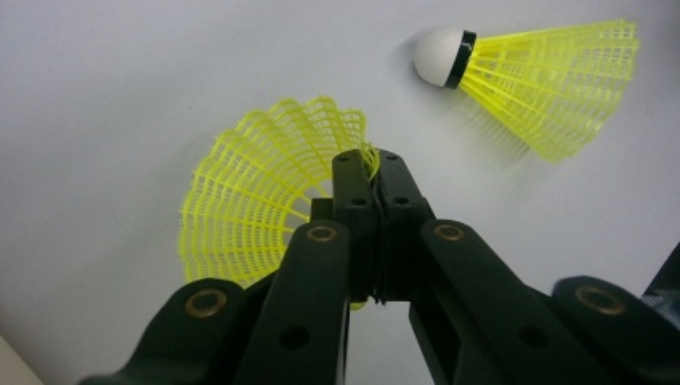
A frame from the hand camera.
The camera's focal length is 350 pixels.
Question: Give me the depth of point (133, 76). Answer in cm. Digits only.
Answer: 14.6

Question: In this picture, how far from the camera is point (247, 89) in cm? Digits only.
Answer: 15.7

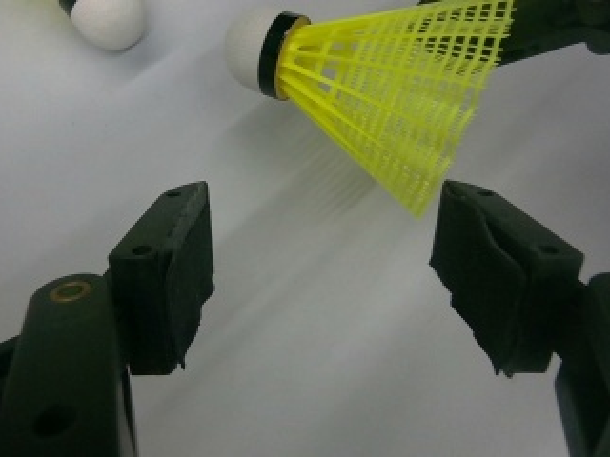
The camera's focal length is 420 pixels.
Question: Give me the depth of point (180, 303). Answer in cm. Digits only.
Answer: 8.1

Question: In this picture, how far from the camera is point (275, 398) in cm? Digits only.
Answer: 15.9

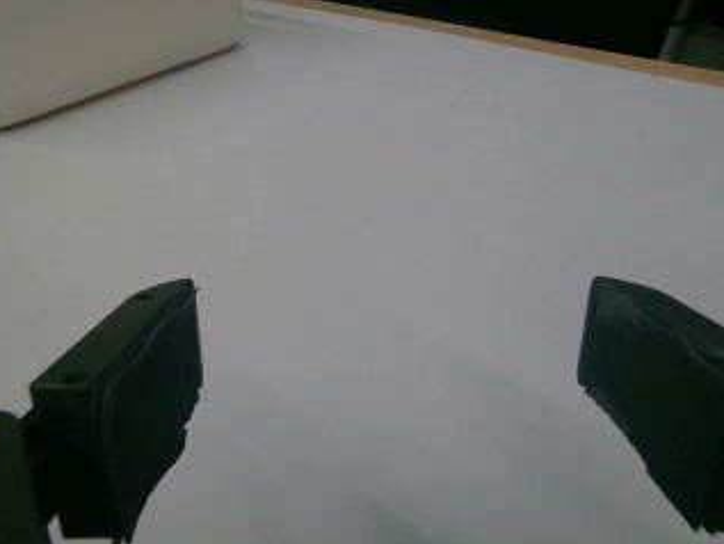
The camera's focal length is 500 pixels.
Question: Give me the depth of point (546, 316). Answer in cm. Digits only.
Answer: 18.9

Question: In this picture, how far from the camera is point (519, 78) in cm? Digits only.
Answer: 37.3

